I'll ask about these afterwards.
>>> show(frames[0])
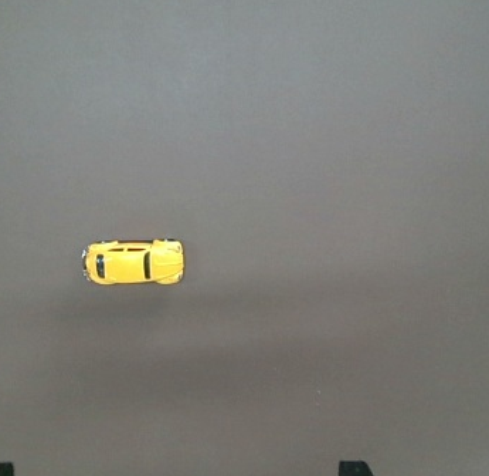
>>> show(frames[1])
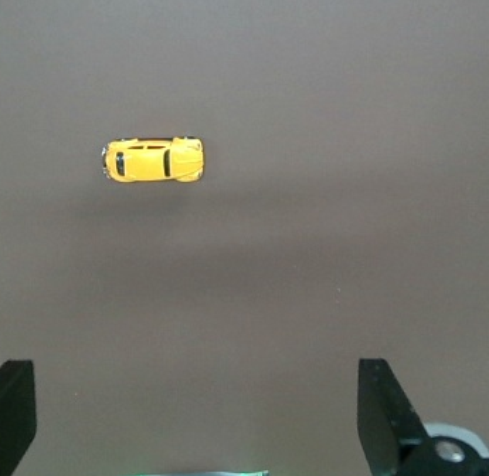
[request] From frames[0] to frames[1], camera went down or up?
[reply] Down.
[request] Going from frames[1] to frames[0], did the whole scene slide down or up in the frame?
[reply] Down.
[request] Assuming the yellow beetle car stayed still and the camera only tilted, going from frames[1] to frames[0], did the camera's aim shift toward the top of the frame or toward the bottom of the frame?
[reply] Toward the top of the frame.
